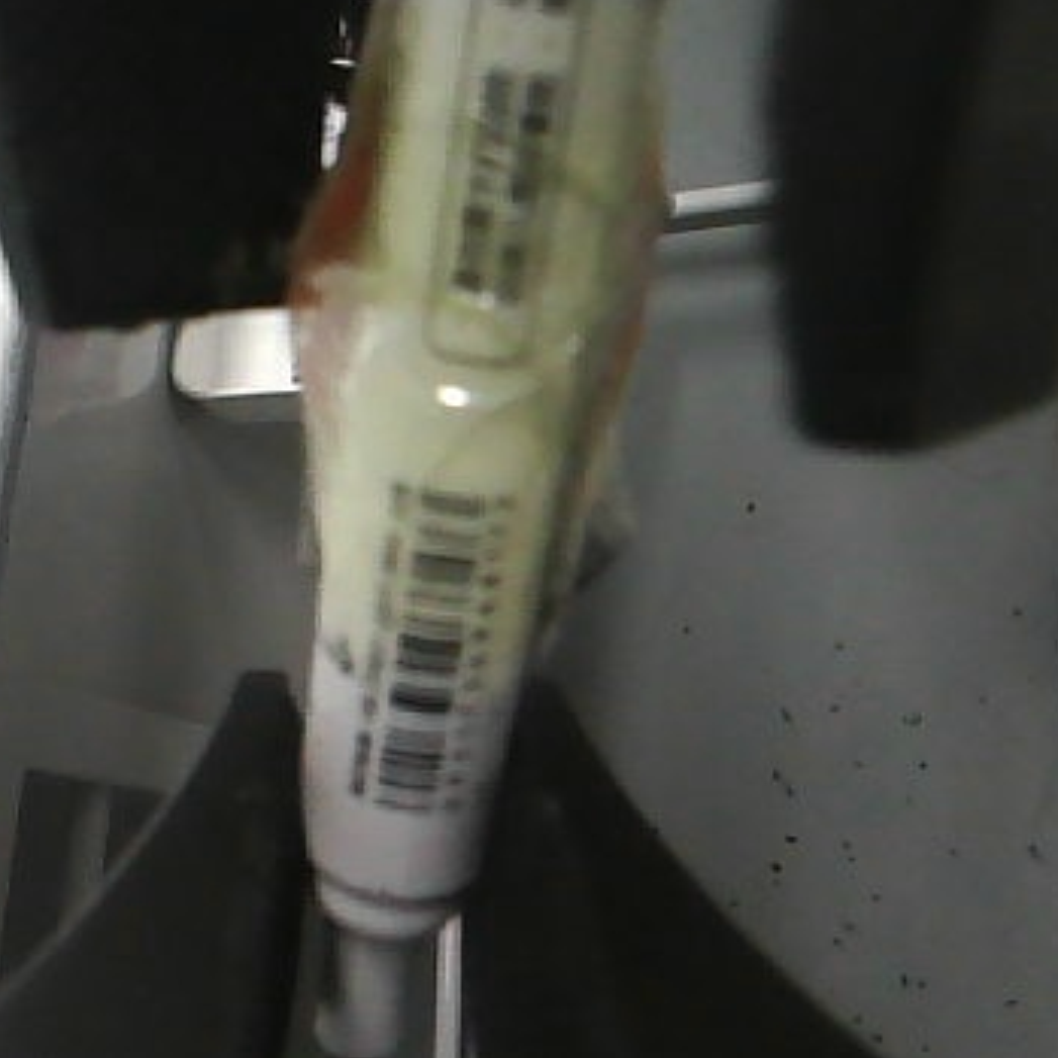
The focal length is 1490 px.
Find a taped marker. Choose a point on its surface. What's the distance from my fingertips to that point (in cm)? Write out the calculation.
Where the fingertips would meet: pixel (393, 785), depth ≈ 11.6 cm
Taped marker: pixel (474, 453), depth ≈ 7.9 cm
Forward = object depth - fingertip depth = 7.9 - 11.6 = -3.7 cm
Right of the fingertips ≈ 0.4 cm
Down from the fingertips ≈ -2.8 cm
Distance = √(forward² + right² + down²) = √((-3.7)² + 0.4² + (-2.8)²) = 4.7 cm
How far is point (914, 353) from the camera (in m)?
0.067
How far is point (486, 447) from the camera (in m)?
0.079
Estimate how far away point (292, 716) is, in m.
0.103
